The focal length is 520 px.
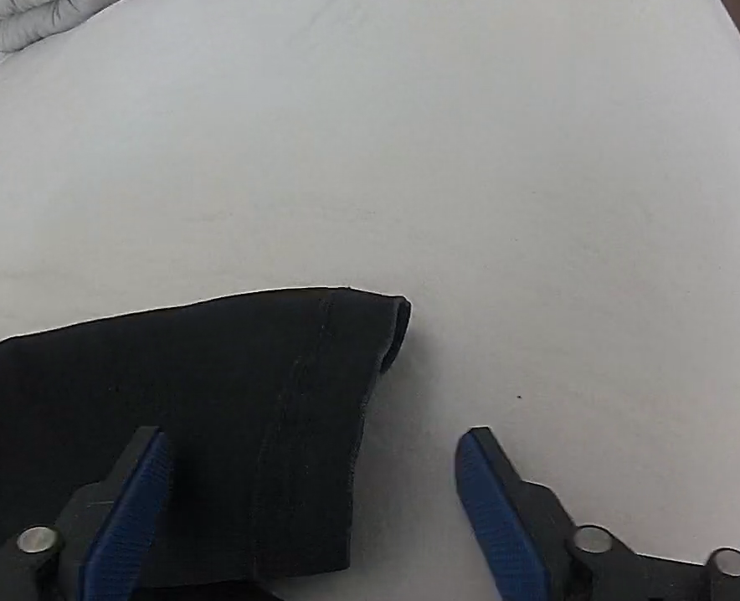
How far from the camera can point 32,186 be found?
39.5 cm

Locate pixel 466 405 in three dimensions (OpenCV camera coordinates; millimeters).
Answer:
(30, 32, 156)

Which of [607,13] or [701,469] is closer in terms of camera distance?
[701,469]

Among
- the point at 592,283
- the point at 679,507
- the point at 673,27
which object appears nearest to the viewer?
the point at 679,507

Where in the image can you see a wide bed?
(412, 115)

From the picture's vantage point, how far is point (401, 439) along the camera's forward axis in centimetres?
15.5

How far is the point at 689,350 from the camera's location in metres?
0.144

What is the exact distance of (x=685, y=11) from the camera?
276 millimetres

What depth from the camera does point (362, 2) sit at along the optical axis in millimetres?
414

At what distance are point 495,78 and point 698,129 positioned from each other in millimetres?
115

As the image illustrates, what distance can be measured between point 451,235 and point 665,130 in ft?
0.392

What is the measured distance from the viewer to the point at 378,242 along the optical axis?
0.692ft

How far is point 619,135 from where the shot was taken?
21.2 centimetres

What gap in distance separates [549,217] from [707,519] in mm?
124

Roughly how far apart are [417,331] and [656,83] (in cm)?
19.2

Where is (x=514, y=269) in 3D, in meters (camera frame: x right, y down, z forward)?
(0.052, -0.011, 0.183)

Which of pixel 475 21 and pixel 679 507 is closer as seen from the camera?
pixel 679 507

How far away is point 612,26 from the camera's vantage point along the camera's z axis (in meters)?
0.276
